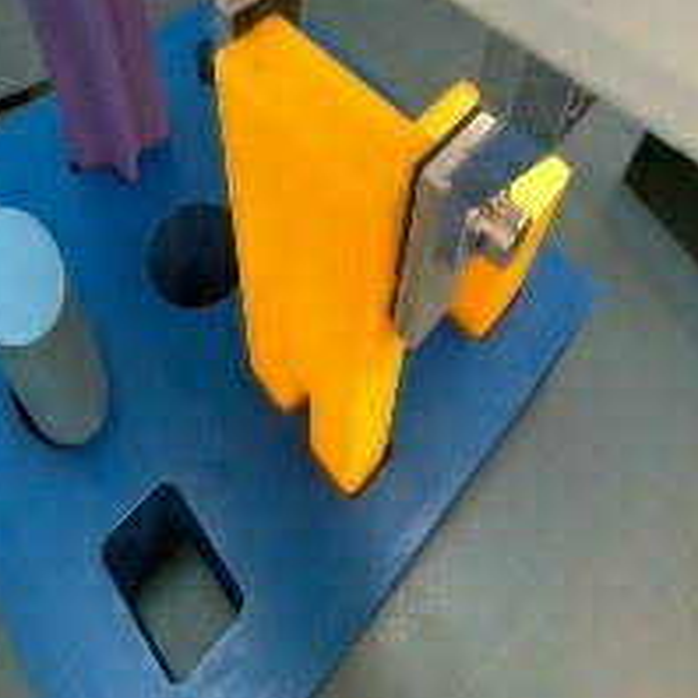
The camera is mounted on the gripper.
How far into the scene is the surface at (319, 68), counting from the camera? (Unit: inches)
roughly 5 inches
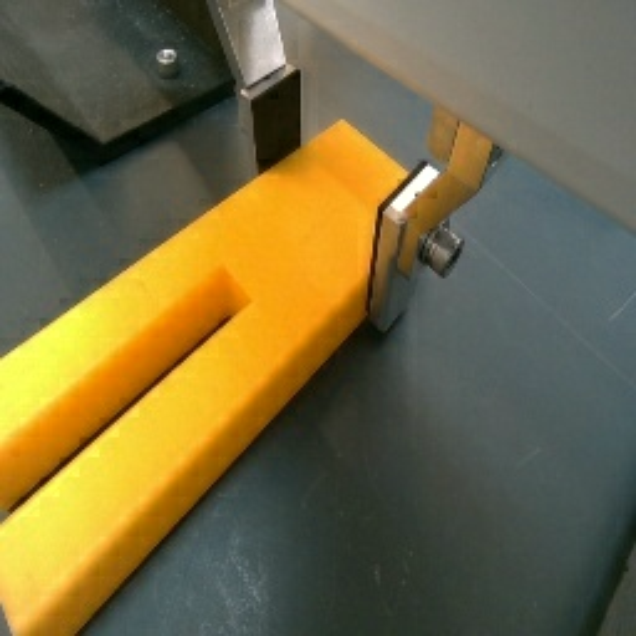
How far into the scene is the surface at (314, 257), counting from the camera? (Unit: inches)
roughly 5 inches
